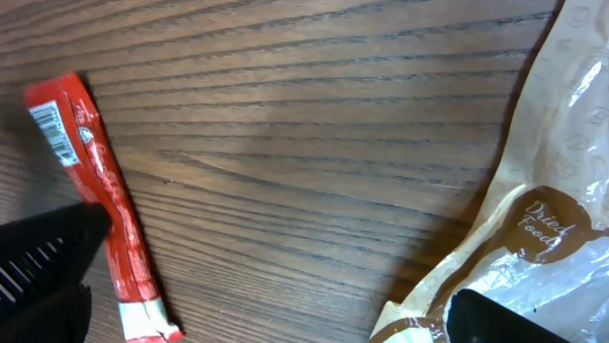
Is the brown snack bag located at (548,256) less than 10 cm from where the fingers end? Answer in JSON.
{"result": true}

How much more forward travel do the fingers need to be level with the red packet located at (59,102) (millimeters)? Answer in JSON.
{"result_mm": 109}

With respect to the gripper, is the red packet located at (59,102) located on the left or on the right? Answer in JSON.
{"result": "left"}

